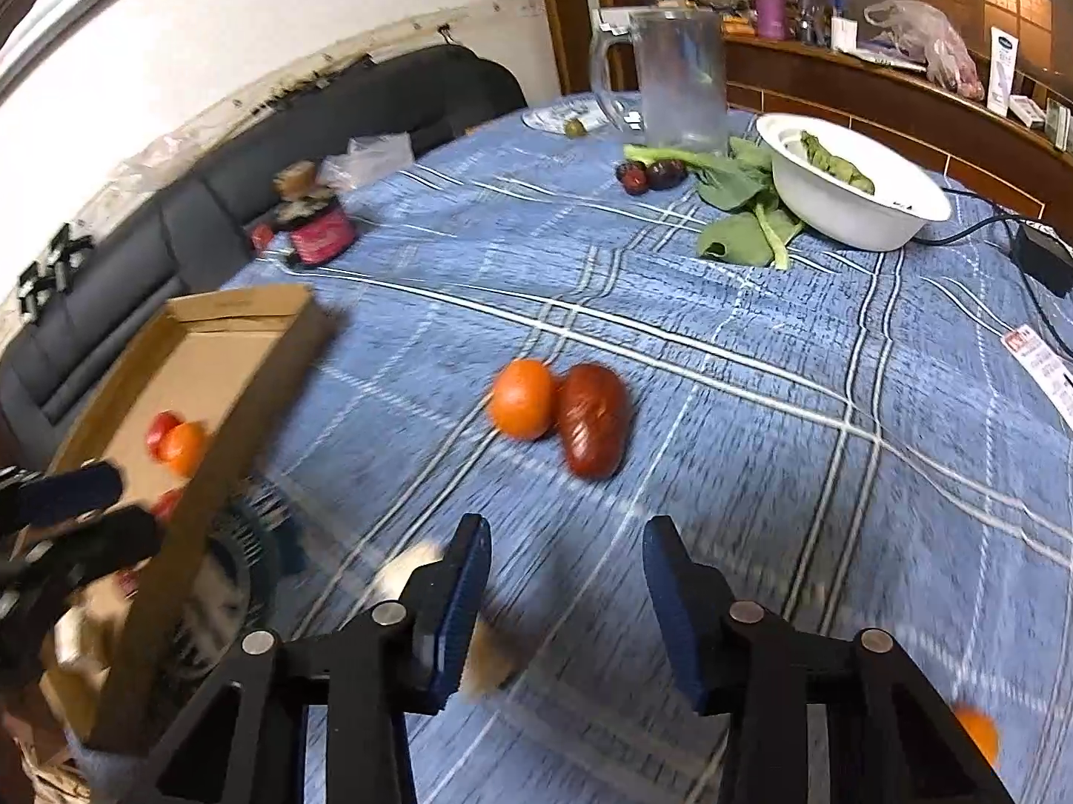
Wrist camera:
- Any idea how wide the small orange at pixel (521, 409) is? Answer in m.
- 0.026 meters
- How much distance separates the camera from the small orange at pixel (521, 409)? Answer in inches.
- 6.9 inches
